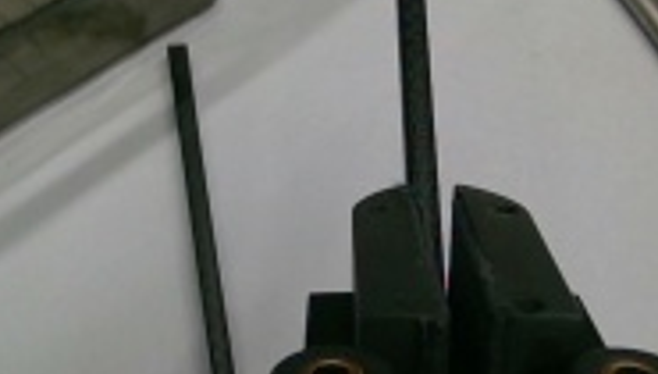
How far back from the lens is pixel x=126, y=190, in centimetres?
Answer:
21.2 centimeters
How far back from the lens is pixel x=1, y=279, in centimetres?
Answer:
19.4 centimeters
How far back from the lens is pixel x=464, y=26, in centimetres?
Answer:
26.1 centimeters
How far back from the lens is pixel x=485, y=5, in centimetres?
Answer:
26.8 centimeters
How far back from the lens is pixel x=80, y=179, in centimetres?
Answer:
21.3 centimeters
How far back from the lens is pixel x=144, y=140, in centimetres?
Answer:
22.3 centimeters
i need the depth for pixel x=595, y=179
Use centimetres.
Answer:
22.6 centimeters
